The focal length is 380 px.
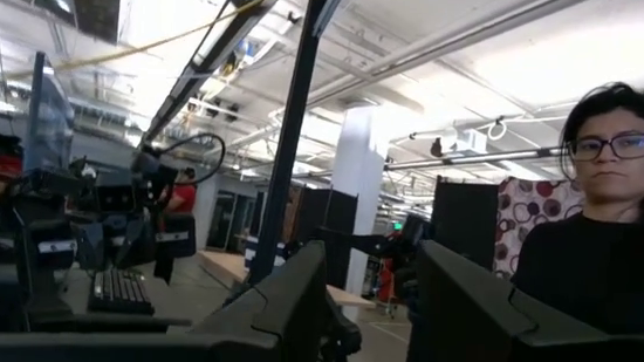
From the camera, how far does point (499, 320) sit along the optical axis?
6.1 cm

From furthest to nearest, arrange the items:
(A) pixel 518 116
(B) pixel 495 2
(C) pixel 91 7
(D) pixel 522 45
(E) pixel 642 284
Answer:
(A) pixel 518 116, (C) pixel 91 7, (D) pixel 522 45, (B) pixel 495 2, (E) pixel 642 284

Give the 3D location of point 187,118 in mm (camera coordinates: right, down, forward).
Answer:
(-1930, -893, 5576)

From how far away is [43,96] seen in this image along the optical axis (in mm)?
1041

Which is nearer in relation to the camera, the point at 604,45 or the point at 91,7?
the point at 604,45

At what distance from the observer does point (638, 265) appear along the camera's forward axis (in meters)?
0.607

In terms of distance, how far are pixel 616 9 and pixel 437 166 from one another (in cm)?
281.2

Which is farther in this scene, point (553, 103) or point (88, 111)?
point (88, 111)

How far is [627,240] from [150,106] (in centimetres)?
540.0

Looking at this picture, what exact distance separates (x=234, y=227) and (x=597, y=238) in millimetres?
5027

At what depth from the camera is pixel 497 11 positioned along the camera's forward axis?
2650mm

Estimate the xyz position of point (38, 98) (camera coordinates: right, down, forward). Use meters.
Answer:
(-0.726, -0.209, 0.998)

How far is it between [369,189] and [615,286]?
3.929 metres

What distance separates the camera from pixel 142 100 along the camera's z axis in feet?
16.575

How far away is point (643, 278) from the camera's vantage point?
0.594 m

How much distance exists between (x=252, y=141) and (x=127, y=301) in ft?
15.647

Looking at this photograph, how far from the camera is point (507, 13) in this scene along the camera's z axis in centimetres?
257.3

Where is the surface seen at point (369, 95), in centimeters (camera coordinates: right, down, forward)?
(57.3, -102.3, 456.0)

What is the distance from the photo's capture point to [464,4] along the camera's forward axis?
2.812 m

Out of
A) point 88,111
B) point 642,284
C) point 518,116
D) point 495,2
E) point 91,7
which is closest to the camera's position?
point 642,284

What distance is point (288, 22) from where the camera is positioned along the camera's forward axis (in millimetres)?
3656

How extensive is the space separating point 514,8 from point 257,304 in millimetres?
3045
